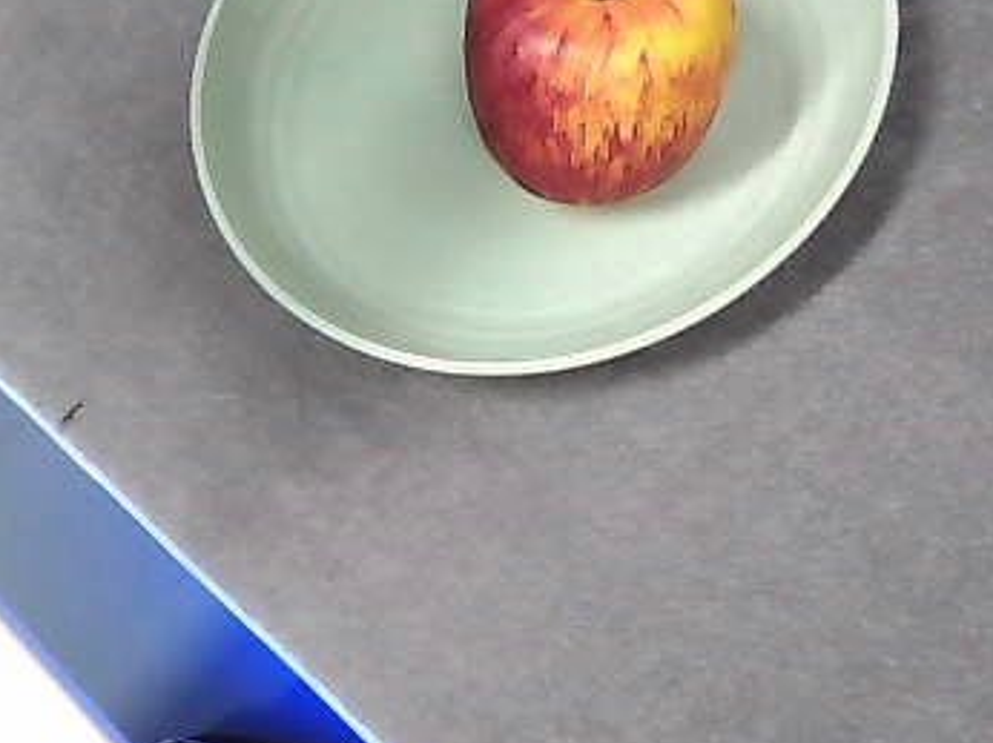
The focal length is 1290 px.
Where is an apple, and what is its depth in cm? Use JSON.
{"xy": [598, 35], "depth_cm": 31.4}
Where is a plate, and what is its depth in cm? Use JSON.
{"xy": [357, 193], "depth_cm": 40.0}
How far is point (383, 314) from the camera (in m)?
0.383
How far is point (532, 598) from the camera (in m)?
0.350
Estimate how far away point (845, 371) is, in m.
0.347
